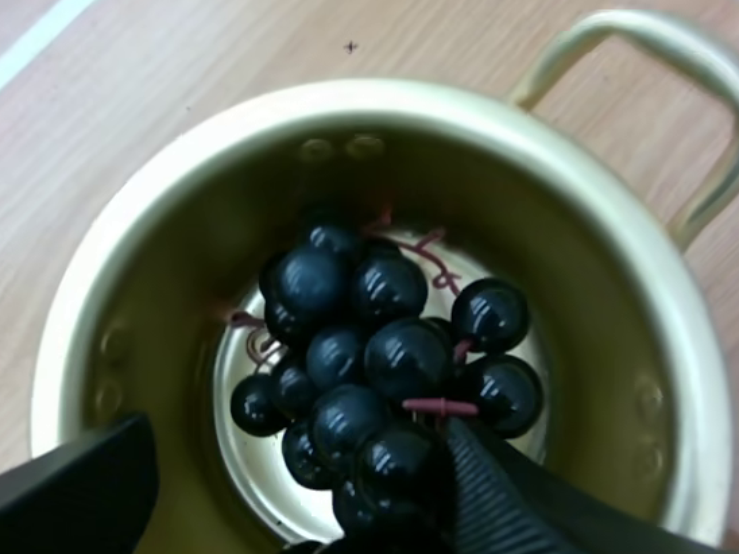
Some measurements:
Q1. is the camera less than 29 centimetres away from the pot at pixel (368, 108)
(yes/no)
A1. yes

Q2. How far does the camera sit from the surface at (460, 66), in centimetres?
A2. Looks like 20.9 centimetres.

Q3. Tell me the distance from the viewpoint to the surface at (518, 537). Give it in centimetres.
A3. Depth: 7.3 centimetres.

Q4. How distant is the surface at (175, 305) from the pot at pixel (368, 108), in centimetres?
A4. Somewhere around 8.5 centimetres.

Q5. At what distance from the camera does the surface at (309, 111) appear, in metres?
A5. Approximately 0.134 metres.

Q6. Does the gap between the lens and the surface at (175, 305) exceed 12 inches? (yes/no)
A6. no

